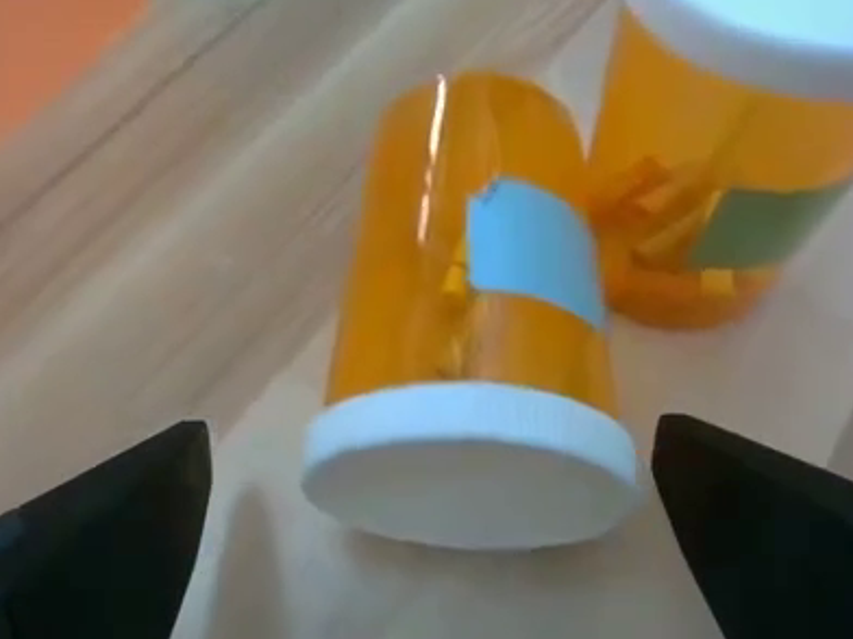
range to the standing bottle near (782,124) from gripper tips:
6.5 centimeters
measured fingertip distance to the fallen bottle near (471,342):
2.7 centimeters
